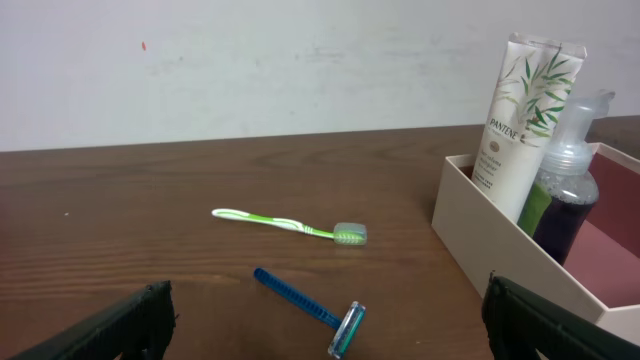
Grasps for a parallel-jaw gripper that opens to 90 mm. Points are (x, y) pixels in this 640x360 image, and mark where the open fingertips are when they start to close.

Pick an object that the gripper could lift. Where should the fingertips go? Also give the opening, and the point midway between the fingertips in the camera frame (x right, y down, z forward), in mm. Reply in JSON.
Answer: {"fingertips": [[292, 239], [299, 219]], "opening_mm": 36, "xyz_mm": [-30, 56, 377]}

